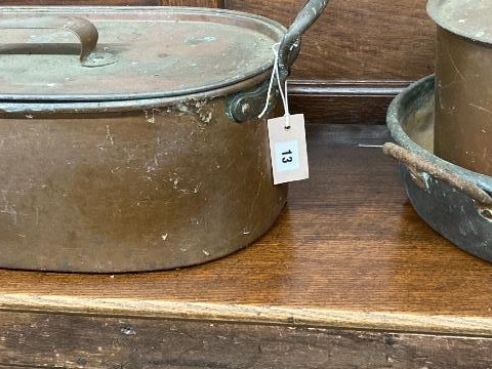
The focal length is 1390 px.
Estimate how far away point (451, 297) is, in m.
1.17
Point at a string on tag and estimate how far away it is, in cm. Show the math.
Pixel: (279, 85)
Endpoints: (277, 44), (286, 128)
Span in the image = sqrt((286 - 277)**2 + (128 - 44)**2) = 84 px
True span ~ 7.4 cm
Distance from the camera = focal length * true span / span in the image = 1390 * 7.4 / 84 = 122.5 cm
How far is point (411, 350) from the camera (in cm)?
115.6
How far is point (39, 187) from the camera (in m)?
1.18
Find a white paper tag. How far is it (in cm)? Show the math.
Pixel: (288, 149)
Endpoints: (286, 116), (289, 180)
Span in the image = sqrt((289 - 286)**2 + (180 - 116)**2) = 64 px
True span ~ 5.8 cm
Distance from the camera = focal length * true span / span in the image = 1390 * 5.8 / 64 = 126.0 cm
